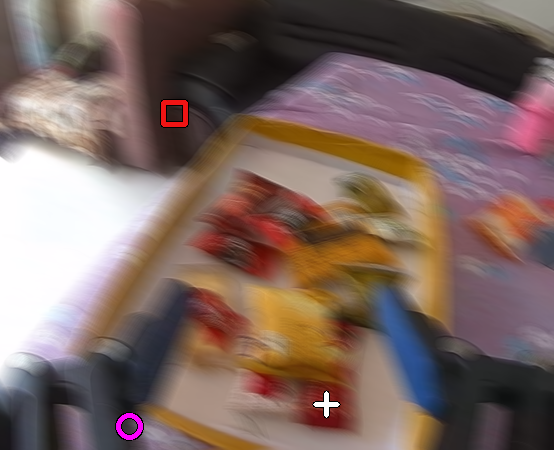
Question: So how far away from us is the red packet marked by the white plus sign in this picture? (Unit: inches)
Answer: Looks like 7.2 inches.

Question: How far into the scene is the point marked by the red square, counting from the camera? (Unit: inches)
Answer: Close to 54.6 inches.

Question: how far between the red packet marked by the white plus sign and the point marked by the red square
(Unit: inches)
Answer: 58.1 inches or so.

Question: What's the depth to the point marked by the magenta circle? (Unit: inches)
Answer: I'd say 2.1 inches.

